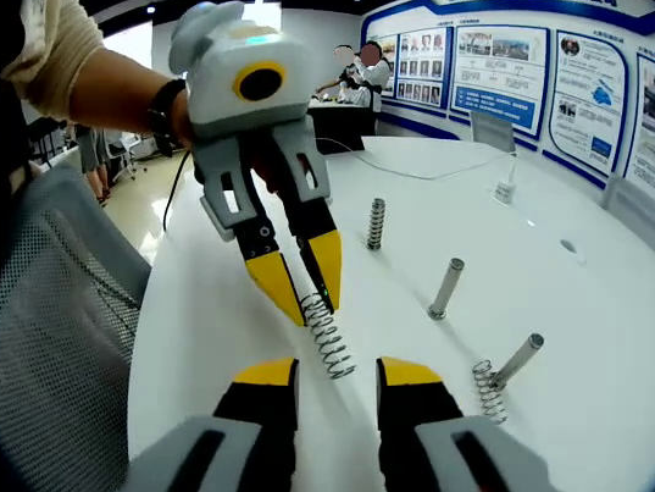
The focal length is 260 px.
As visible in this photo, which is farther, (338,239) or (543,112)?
(543,112)

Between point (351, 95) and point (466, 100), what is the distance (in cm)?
122.3

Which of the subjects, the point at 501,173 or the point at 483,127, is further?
the point at 483,127

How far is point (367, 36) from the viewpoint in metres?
3.366

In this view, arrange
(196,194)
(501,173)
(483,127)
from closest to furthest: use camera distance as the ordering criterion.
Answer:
(196,194), (501,173), (483,127)

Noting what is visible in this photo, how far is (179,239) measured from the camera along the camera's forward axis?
0.290m

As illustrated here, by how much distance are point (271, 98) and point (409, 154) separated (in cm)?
59.5

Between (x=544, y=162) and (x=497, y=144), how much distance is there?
73.3 cm

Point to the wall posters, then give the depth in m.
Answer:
(516, 51), 1.275 m

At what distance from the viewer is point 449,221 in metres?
0.342

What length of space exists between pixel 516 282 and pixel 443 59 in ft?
10.157

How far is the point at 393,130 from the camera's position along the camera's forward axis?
3538mm

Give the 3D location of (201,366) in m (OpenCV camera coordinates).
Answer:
(-0.093, 0.089, 0.158)

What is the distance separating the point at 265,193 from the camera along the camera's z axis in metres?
0.403

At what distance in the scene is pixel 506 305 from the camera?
8.13 inches

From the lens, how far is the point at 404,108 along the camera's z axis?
10.266 feet

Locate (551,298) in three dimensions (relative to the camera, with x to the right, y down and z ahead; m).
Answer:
(0.256, 0.063, 0.207)

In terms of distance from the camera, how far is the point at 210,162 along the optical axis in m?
0.139
